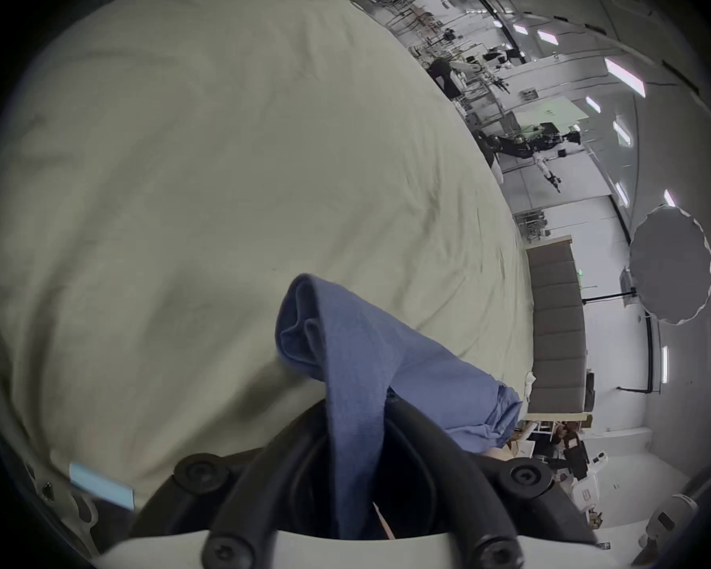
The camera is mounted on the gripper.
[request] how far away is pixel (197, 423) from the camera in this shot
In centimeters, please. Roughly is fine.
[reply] Its depth is about 9cm.
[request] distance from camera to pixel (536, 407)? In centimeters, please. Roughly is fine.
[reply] Close to 88cm.
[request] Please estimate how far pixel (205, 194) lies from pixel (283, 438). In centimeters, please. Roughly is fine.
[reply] About 13cm apart.
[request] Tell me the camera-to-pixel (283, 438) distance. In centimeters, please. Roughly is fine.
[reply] Roughly 6cm from the viewpoint.
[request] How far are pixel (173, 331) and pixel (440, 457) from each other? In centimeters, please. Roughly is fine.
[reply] It's about 13cm.
